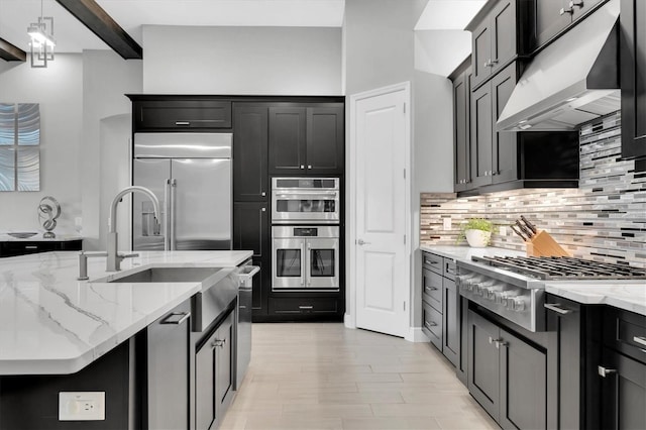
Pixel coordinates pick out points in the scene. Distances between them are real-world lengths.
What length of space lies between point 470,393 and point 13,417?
8.51ft

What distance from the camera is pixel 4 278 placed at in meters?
2.05

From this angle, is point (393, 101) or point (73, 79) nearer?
point (393, 101)

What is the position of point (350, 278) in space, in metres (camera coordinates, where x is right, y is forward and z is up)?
(0.30, 4.95, -0.68)

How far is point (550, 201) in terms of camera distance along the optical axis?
3236mm

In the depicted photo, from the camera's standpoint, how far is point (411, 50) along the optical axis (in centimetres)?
456

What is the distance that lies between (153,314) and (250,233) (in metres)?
3.90

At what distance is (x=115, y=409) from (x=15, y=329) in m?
0.33

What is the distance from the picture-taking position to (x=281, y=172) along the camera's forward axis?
17.3ft

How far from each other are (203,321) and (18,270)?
1.09 meters

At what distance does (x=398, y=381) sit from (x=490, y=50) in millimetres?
2456

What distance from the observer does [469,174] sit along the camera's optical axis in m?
3.99

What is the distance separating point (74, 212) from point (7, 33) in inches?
93.1

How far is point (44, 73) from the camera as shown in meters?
6.32

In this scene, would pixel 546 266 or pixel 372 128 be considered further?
pixel 372 128

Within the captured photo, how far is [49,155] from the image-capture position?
20.7ft

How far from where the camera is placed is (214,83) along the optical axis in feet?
18.8

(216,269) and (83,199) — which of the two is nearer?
(216,269)

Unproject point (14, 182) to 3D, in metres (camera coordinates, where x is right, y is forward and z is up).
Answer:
(-4.20, 6.24, 0.45)

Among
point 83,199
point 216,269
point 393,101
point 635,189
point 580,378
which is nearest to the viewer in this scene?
point 580,378

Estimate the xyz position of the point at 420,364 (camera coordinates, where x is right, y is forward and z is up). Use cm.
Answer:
(79, 373, -122)

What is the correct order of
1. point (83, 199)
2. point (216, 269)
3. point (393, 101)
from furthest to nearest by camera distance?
point (83, 199)
point (393, 101)
point (216, 269)

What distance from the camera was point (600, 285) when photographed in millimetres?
1908
